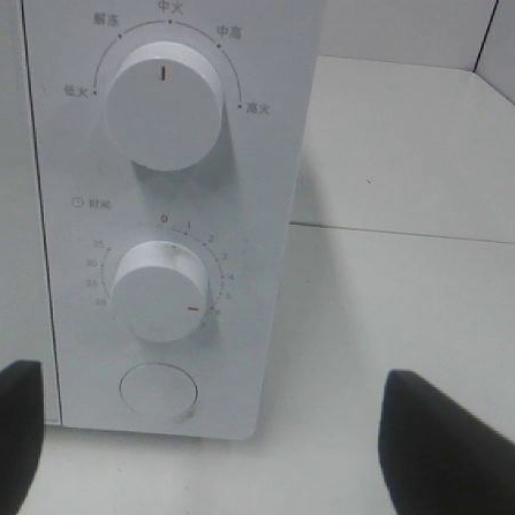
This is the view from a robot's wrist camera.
- If we only count the gripper's forward direction, how far is the round button from the fingertips, in cm? Just the number.
= 12.3
- what sideways move puts the gripper in line with the round button, in cm?
= 2.5 to the left
